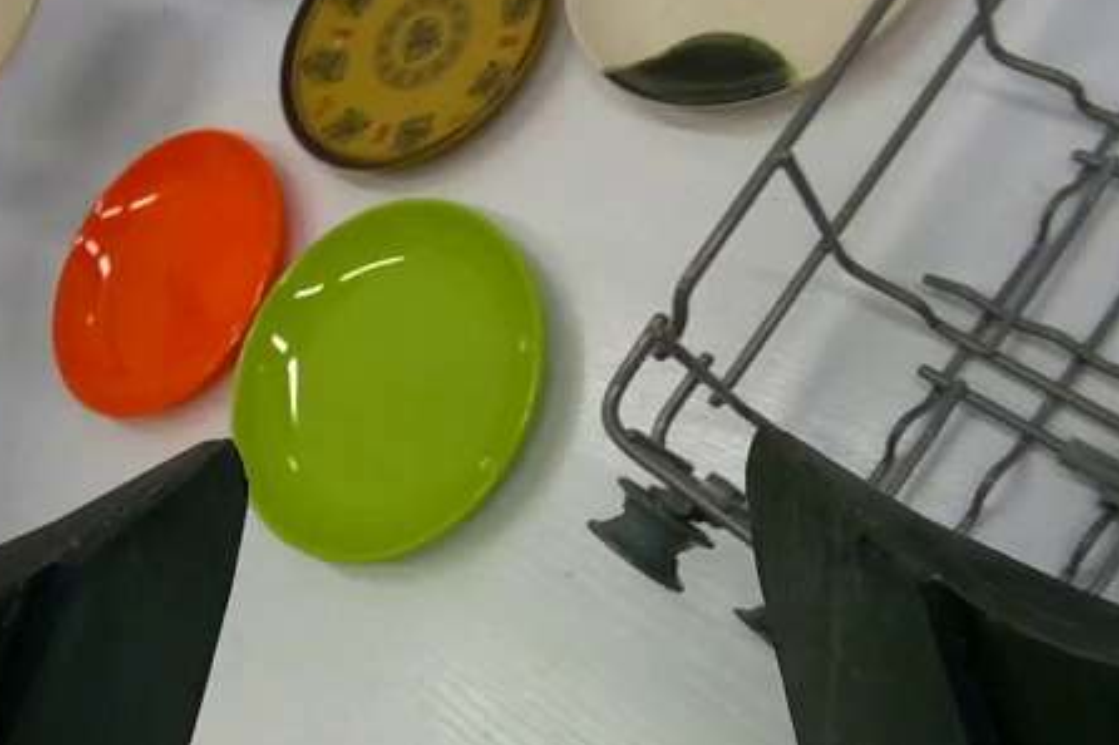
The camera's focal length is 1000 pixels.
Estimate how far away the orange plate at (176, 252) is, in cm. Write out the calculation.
Actual size ~ 14.8 cm
Opposite edges: (98, 410), (234, 137)
Apparent size = sqrt((234 - 98)**2 + (410 - 137)**2) = 305 px
Distance from the camera = focal length * actual size / apparent size = 1000 * 14.8 / 305 = 48.5 cm
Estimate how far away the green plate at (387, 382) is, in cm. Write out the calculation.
Actual size ~ 14.9 cm
Opposite edges: (304, 550), (473, 211)
Apparent size = sqrt((473 - 304)**2 + (550 - 211)**2) = 379 px
Distance from the camera = focal length * actual size / apparent size = 1000 * 14.9 / 379 = 39.3 cm
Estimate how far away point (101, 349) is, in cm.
49.3
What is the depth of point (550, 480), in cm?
35.8
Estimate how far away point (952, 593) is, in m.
0.085
